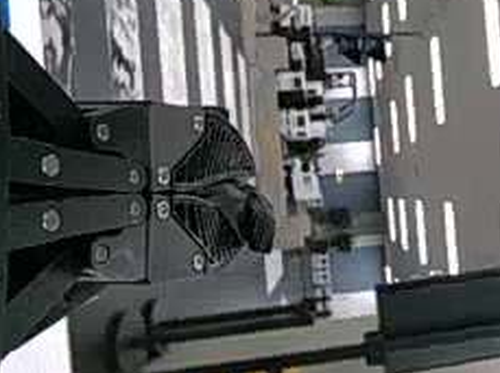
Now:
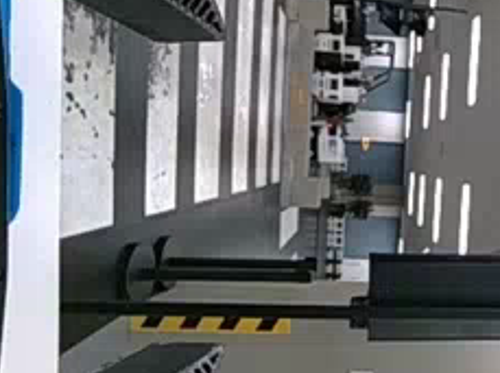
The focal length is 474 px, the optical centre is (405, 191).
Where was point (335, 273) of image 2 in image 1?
[326, 311]
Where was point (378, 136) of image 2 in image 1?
[350, 167]
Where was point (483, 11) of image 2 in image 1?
[440, 31]
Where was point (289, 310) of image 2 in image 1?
[295, 358]
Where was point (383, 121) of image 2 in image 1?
[353, 151]
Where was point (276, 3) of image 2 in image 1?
[234, 48]
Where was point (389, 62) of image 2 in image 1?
[352, 92]
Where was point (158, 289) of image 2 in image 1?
[151, 355]
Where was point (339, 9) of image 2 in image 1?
[296, 47]
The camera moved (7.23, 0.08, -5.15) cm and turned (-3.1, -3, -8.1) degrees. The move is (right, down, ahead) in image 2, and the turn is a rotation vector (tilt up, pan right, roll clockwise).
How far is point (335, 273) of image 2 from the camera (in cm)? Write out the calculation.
In image 1: (326, 311)
Lens distortion: small
Corrected for the turn = (326, 311) rotated by (3.1, 3, 8.1) degrees = (338, 273)
Shift in x = 338 - 335 = 3 px, too small to triangulate
Estimated depth: about 1092.3 cm
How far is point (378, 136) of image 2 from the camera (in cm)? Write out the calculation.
In image 1: (350, 167)
Lens distortion: small
Corrected for the turn = (350, 167) rotated by (3.1, 3, 8.1) degrees = (380, 136)
Shift in x = 380 - 378 = 2 px, too small to triangulate
Estimated depth: about 1094.9 cm
